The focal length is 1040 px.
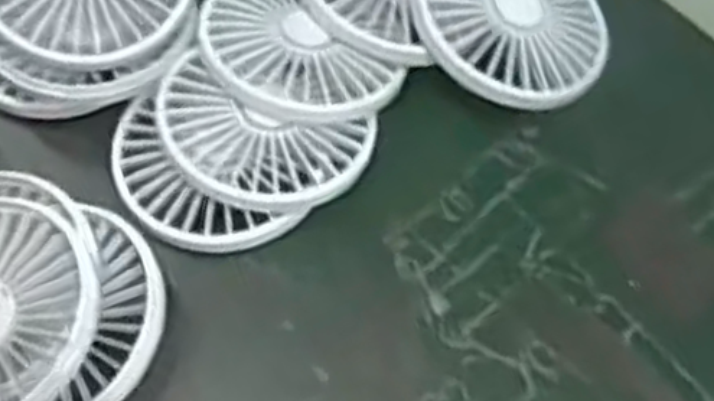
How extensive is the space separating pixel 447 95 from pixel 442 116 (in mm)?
10

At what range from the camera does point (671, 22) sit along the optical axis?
47.1 centimetres

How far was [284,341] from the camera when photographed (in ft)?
1.333

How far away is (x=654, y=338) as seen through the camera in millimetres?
399

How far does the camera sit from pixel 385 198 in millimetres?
427

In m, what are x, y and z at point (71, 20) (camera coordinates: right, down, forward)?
(-0.117, -0.074, 0.433)

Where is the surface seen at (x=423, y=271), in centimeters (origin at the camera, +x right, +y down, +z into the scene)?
(2.7, 2.8, 41.5)

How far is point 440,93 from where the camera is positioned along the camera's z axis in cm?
44.7

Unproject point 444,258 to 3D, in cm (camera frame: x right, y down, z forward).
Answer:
(3.5, 2.3, 41.8)

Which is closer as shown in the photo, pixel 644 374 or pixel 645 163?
pixel 644 374

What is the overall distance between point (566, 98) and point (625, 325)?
0.098 meters

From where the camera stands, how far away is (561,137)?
1.449 feet

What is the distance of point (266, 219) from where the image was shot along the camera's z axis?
415 mm

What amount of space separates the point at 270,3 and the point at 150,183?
0.309 feet

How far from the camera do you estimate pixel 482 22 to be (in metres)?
0.437

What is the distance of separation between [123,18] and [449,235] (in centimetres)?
16.4

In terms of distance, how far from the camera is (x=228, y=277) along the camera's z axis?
41.7 centimetres

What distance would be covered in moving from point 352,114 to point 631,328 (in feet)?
0.458

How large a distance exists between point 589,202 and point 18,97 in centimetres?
24.4
